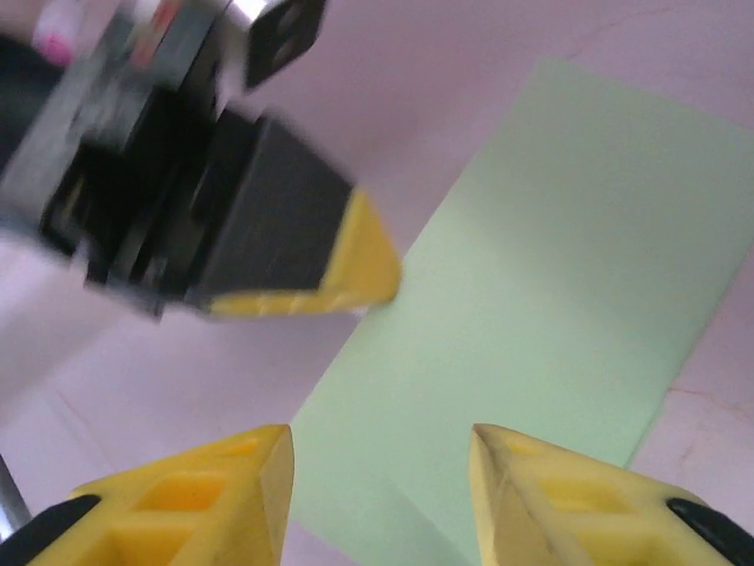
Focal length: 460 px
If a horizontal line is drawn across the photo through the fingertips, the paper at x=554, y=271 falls above it.
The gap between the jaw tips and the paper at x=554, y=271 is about 120 millimeters.
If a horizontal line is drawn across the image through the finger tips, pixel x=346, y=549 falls below it.
